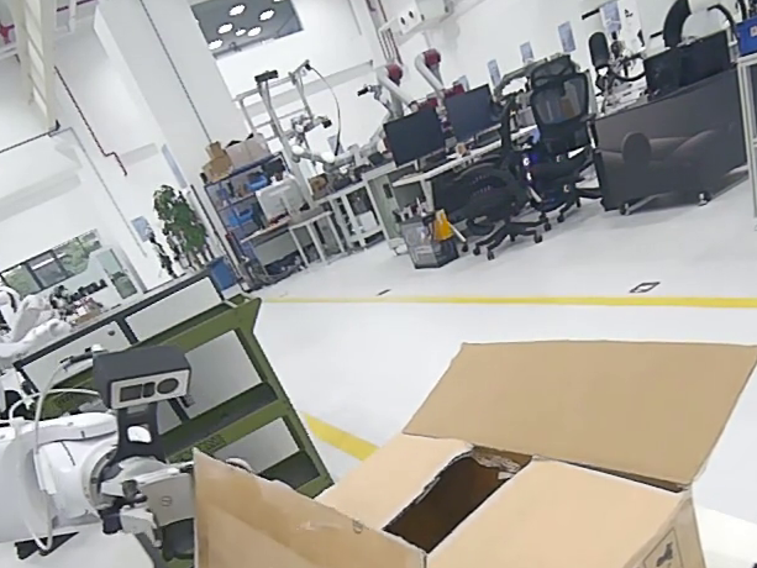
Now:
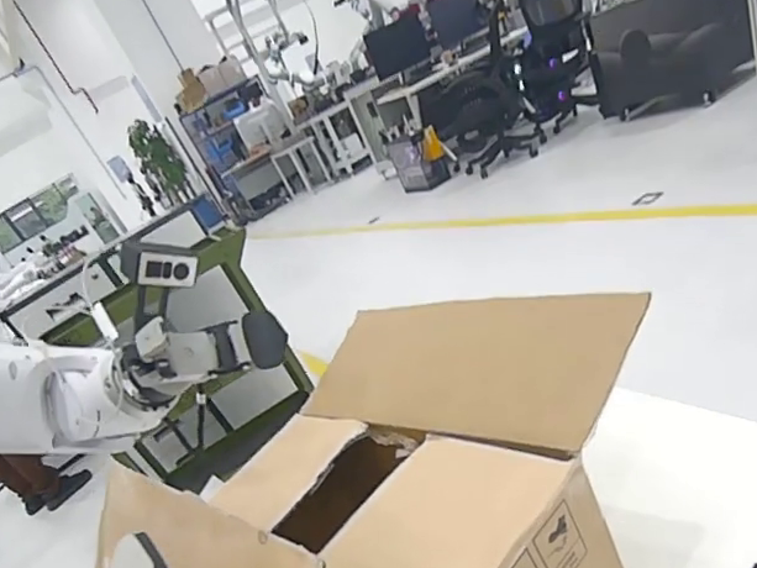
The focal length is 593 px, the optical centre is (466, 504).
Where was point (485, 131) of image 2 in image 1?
[493, 216]
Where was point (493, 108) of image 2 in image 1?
[501, 196]
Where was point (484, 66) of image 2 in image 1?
[495, 157]
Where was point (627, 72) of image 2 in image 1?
[628, 170]
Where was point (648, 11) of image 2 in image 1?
[650, 116]
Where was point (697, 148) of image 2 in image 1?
[692, 242]
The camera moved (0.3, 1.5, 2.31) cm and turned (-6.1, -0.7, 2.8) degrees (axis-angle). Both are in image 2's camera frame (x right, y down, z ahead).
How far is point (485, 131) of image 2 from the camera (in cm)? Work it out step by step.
Same point in image 1: (493, 216)
Lens distortion: too large to triangulate
Depth ≈ 442.8 cm
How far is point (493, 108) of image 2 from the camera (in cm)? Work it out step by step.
Same point in image 1: (501, 196)
Lens distortion: too large to triangulate
Depth ≈ 431.9 cm
